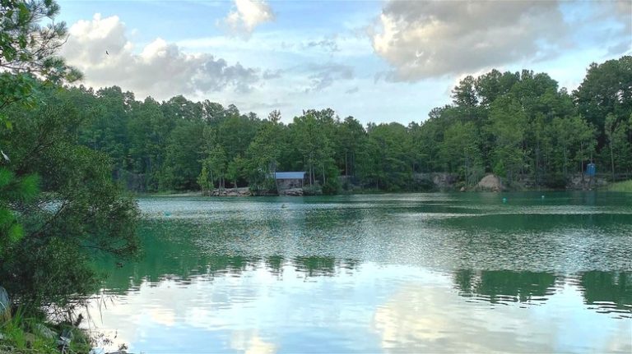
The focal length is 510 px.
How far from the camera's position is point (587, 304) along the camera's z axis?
492 inches

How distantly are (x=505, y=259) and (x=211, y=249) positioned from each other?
12069 millimetres

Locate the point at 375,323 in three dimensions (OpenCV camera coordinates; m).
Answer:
(1.29, 3.16, 11.05)

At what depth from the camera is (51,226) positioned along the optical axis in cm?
1084

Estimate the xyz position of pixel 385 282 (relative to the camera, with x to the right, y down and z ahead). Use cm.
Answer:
(205, 314, 1512)

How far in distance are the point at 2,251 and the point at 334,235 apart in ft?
65.2

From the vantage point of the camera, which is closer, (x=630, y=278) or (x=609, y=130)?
(x=630, y=278)

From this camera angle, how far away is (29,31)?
7230mm

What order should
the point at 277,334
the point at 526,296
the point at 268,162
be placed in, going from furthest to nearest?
the point at 268,162
the point at 526,296
the point at 277,334

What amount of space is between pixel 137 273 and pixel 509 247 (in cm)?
1491

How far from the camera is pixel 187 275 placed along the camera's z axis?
16500 millimetres

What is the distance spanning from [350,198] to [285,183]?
14323 mm

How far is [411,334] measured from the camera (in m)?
10.3

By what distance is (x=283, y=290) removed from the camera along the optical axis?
47.0 ft

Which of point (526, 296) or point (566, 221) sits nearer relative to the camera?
point (526, 296)

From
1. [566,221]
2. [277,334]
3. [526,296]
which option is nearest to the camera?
[277,334]

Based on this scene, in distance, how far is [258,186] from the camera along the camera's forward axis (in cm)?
7612

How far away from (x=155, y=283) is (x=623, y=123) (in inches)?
3302

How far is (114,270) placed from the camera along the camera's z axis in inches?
675

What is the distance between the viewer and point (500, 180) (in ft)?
258

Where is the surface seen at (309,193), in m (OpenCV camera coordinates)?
(-1.04, 2.45, 76.25)

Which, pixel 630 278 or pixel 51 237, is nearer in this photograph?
pixel 51 237

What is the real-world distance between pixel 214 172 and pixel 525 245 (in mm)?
63069
